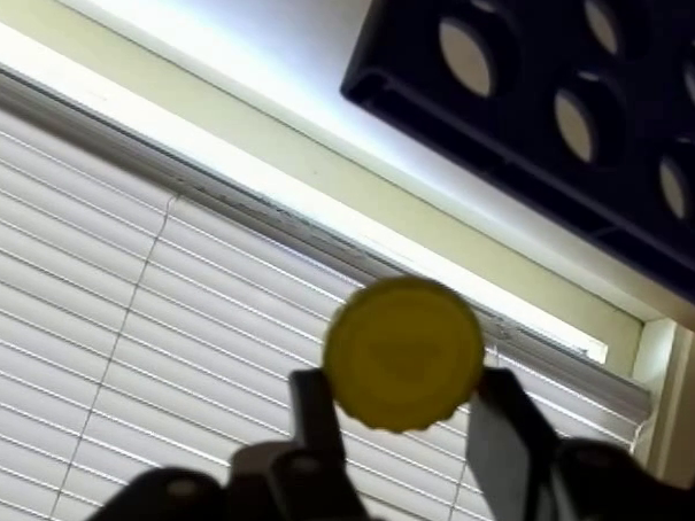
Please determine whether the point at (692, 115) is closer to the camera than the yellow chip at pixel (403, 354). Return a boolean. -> False
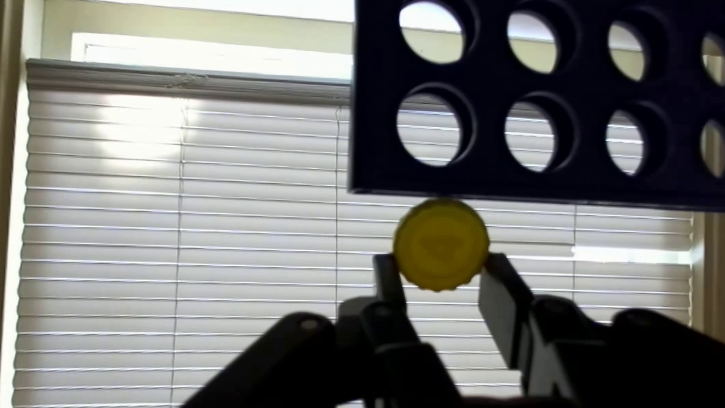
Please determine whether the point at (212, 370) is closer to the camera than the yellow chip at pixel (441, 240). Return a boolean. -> False
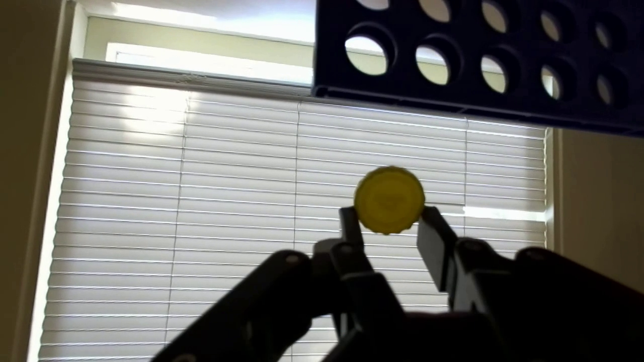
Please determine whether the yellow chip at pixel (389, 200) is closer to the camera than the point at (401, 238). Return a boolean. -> True
